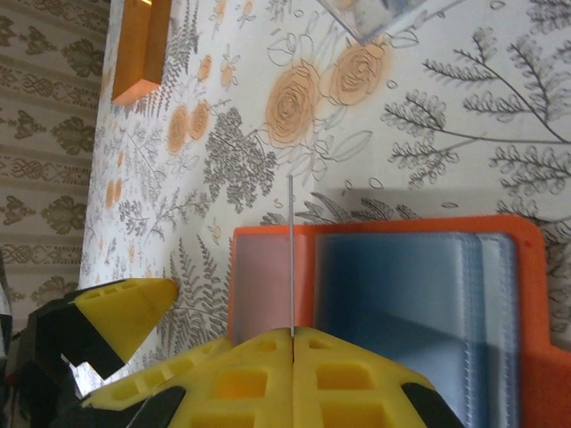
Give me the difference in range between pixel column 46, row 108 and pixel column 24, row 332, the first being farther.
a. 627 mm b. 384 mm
b
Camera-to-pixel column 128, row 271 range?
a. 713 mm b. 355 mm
b
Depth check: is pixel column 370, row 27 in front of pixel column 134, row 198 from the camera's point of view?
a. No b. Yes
b
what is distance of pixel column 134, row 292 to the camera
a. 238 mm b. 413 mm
a
